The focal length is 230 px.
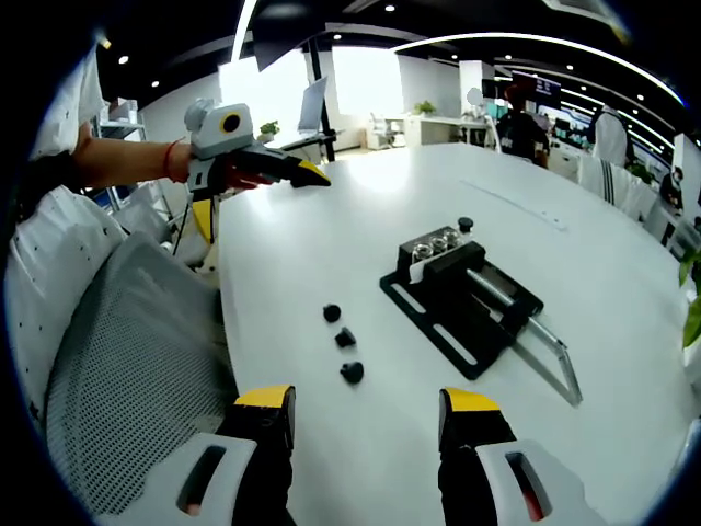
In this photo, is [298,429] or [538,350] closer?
[298,429]

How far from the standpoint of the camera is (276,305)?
261mm

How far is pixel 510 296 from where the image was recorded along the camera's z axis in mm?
195

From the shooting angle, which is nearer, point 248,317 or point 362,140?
point 248,317

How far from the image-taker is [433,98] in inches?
162.47

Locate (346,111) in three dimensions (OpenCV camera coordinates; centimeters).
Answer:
(-31.2, -345.9, 382.2)

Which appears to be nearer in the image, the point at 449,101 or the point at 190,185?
the point at 190,185

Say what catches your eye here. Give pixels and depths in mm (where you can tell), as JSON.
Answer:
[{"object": "vise", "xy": [460, 289], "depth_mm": 216}, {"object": "mesh chair", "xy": [133, 351]}, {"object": "stoppers", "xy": [345, 336], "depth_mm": 206}]

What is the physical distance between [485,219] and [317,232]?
11.74 inches

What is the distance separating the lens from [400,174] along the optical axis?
57.5 centimetres

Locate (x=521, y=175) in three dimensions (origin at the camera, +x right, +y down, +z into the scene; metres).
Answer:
(0.531, -0.350, 0.583)

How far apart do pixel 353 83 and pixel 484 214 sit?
495.6cm

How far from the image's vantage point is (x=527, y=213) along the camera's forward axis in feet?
1.262

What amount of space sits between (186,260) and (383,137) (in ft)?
13.688

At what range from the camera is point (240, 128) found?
0.677 ft

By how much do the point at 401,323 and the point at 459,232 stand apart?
12.1cm

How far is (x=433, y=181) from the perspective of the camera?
52.6cm

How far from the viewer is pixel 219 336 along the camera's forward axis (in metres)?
0.255
